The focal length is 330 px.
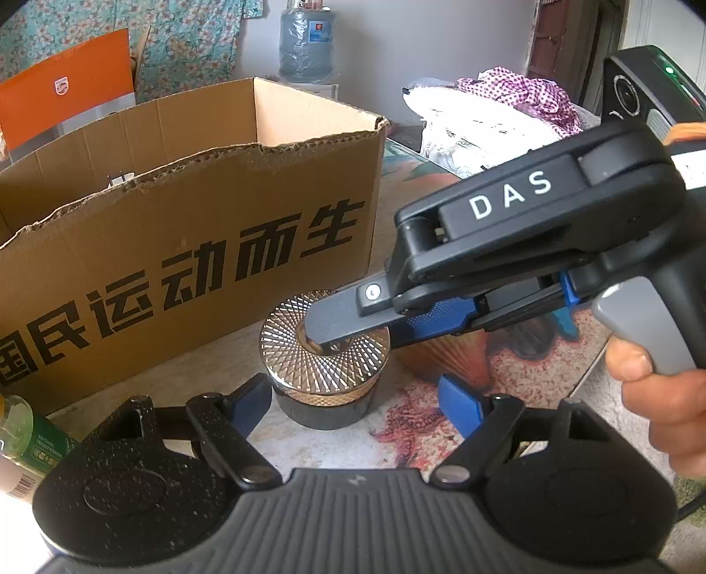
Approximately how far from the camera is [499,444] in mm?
71

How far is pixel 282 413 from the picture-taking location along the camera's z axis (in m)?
0.159

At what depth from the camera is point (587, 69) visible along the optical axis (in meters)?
2.533

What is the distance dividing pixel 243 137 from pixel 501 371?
0.323m

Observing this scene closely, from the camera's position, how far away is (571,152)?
60 millimetres

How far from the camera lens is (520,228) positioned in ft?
0.213

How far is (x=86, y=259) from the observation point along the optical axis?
0.103 meters

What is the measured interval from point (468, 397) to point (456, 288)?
42 mm

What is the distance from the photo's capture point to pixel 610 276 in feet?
0.271

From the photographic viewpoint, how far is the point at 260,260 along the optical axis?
0.166m

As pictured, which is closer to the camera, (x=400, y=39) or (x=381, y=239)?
(x=381, y=239)

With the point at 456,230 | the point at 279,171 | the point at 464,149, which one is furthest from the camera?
the point at 464,149

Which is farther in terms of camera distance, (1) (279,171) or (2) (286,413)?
(2) (286,413)

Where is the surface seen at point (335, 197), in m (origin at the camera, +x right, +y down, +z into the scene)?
(-0.010, -0.054, 0.165)

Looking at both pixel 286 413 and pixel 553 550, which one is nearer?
pixel 553 550

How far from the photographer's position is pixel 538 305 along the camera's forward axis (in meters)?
0.134

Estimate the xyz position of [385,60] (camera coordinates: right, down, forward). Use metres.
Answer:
(0.181, -1.411, 1.549)

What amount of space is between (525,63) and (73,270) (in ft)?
10.416

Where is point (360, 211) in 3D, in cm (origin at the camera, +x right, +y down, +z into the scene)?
(0.3, -5.2, 18.3)

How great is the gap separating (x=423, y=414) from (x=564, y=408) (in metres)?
0.092

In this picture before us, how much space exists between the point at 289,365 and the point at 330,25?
1.608 metres

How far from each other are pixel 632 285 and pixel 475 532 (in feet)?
0.307

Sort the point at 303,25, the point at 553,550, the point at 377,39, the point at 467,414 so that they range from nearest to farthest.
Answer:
the point at 553,550
the point at 467,414
the point at 303,25
the point at 377,39
